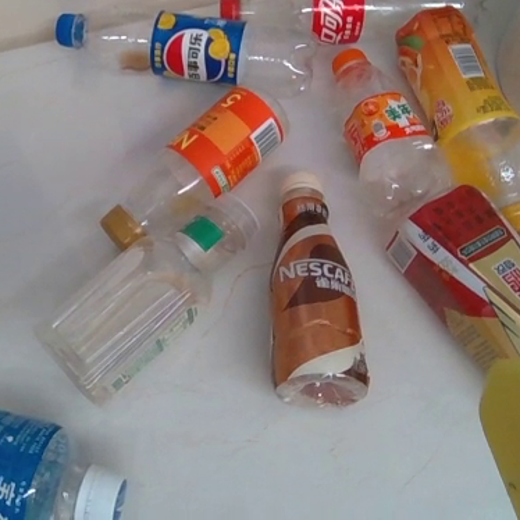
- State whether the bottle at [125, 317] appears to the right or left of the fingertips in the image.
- Left
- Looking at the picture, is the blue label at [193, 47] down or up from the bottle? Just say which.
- Up
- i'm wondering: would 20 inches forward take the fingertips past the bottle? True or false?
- True
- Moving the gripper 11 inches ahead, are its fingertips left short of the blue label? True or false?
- True
